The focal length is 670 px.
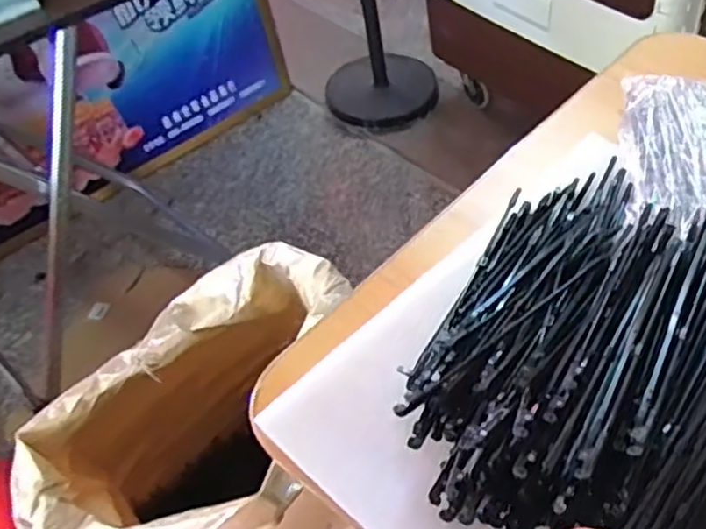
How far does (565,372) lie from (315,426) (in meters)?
0.160

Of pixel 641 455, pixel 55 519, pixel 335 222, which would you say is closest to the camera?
pixel 641 455

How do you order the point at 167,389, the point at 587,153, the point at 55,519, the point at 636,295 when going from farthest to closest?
the point at 167,389, the point at 55,519, the point at 587,153, the point at 636,295

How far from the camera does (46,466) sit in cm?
70.7

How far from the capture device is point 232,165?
70.07 inches

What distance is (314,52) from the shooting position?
1881 mm

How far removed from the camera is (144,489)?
103.6cm

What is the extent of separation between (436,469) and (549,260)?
0.526 feet

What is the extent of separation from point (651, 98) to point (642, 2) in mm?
678

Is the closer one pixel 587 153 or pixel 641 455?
pixel 641 455

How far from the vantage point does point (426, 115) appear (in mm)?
1730

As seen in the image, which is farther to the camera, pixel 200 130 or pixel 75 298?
pixel 200 130

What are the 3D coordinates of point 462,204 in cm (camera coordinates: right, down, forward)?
(9.4, -4.9, 54.6)

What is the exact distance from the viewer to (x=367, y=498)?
38.9cm

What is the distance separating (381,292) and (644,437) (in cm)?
23.3

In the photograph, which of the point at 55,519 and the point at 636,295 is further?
the point at 55,519

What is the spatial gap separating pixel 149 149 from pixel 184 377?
0.934 m

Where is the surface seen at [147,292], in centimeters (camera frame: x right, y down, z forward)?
(-42.2, 6.4, 154.4)

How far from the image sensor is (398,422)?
1.333ft

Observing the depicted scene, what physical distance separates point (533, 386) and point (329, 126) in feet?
4.966

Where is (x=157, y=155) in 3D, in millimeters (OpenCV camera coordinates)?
(-457, -263, 1774)

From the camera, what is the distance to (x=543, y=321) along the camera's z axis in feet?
1.283

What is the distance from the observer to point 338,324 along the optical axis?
0.488 meters
